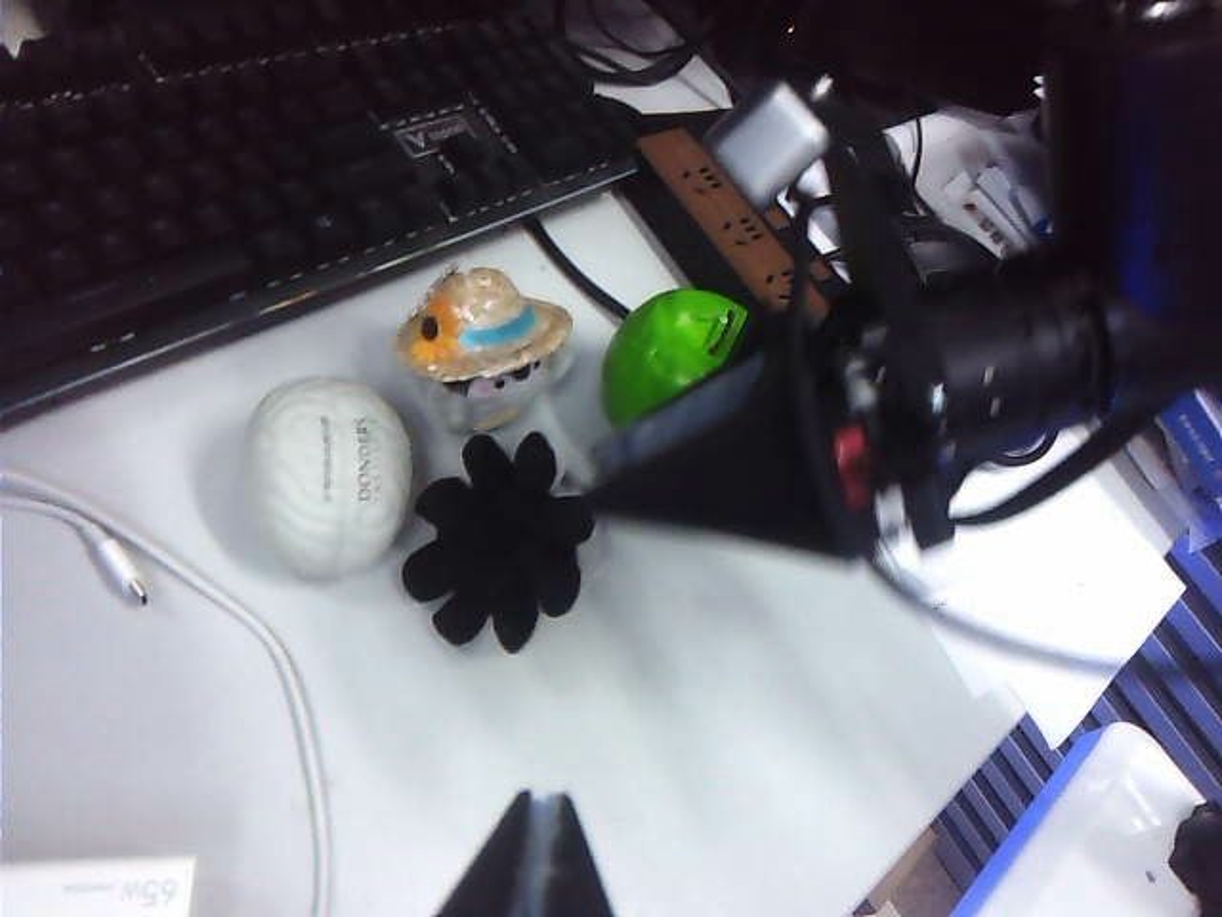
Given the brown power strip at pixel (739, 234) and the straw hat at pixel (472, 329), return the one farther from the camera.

the brown power strip

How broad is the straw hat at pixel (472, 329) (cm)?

4.8 cm

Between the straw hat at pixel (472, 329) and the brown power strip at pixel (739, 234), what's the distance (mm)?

218 mm

